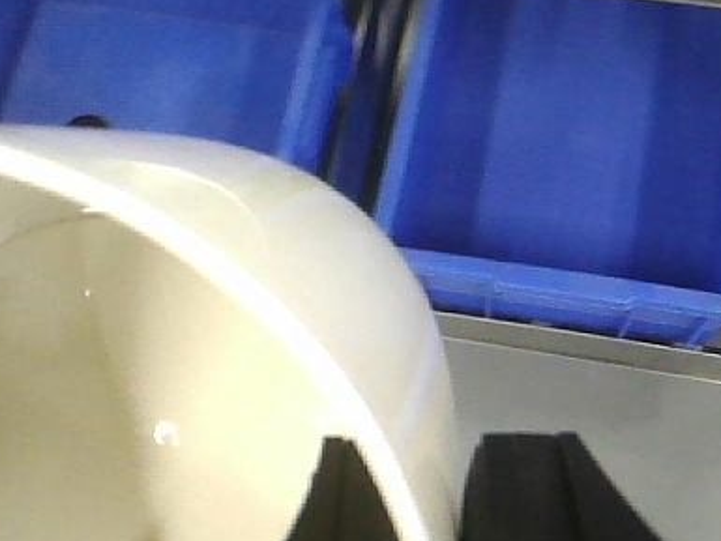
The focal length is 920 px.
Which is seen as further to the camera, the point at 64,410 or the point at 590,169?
the point at 590,169

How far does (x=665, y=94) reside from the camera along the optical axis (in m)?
1.049

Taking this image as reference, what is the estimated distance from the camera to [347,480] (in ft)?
0.308

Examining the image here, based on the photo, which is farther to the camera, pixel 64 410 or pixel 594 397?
pixel 594 397

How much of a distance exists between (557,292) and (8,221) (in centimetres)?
75.6

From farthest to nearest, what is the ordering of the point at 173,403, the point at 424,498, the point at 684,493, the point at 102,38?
the point at 102,38, the point at 684,493, the point at 173,403, the point at 424,498

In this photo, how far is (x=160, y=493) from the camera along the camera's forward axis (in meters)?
0.173

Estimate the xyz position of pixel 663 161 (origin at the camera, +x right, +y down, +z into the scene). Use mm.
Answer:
(346, -124, 1032)

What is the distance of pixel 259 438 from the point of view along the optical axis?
164mm

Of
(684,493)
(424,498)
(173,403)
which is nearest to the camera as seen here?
(424,498)

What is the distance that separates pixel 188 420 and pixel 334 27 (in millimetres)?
848

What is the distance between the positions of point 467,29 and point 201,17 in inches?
12.69

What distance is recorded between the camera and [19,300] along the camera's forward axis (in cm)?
16.7

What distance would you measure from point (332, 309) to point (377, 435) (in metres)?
0.018

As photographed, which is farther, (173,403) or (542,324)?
(542,324)

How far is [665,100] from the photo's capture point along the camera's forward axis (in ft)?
3.434

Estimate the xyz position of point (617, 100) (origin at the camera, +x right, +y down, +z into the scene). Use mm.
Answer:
(298, -199, 1055)

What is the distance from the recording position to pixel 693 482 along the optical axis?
978mm

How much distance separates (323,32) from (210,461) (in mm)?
809

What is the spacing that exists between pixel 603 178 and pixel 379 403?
3.232 ft

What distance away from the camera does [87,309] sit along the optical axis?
6.73 inches

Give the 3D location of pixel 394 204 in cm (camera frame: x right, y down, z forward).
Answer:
(3.3, -6.4, 90.7)

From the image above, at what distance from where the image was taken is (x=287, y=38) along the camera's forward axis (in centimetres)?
113.4
